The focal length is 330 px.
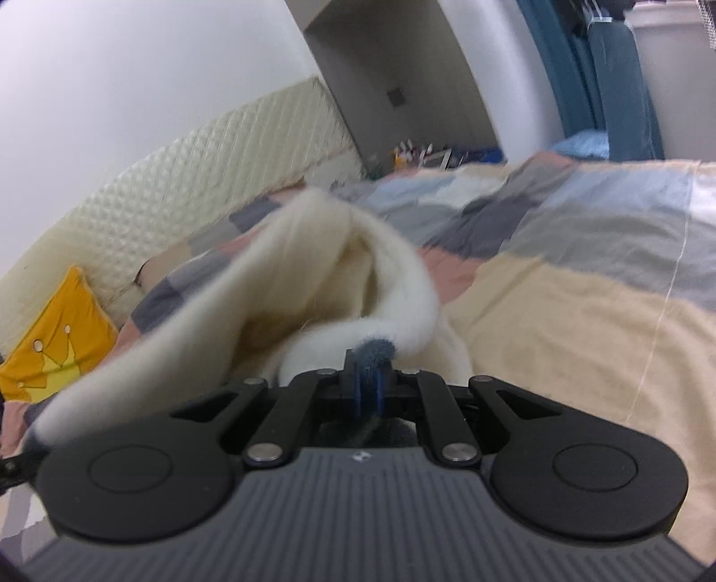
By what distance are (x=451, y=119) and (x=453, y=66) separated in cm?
24.0

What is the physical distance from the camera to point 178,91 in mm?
979

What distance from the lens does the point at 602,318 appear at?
0.234 metres

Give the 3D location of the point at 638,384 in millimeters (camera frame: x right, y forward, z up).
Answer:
(190, 163, -75)

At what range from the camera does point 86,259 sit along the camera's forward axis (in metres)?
0.840

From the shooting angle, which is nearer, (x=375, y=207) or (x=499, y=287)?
(x=499, y=287)

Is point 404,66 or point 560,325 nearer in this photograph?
point 560,325

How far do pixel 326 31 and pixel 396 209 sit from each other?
99.9 cm

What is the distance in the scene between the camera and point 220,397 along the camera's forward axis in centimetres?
7.7

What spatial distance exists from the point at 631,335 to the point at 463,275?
0.797 ft

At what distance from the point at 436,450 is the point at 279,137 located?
1241 mm

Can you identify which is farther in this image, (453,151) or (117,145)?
(453,151)

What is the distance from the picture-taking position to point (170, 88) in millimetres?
961

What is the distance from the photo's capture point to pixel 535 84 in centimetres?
122.2

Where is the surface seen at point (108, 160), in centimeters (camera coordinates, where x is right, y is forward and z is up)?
(-94.5, 89.7, 43.4)

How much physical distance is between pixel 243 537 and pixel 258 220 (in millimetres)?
1002

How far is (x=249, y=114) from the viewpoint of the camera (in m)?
1.057

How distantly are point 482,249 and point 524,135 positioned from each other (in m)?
1.083

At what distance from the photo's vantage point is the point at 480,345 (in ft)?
0.981

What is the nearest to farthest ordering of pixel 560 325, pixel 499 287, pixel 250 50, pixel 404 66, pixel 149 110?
pixel 560 325, pixel 499 287, pixel 149 110, pixel 250 50, pixel 404 66

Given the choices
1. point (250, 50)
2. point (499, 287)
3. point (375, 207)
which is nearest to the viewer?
point (499, 287)

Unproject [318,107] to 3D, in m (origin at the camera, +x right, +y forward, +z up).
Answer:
(-0.182, 1.176, 0.668)

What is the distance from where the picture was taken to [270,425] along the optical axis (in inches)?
2.57
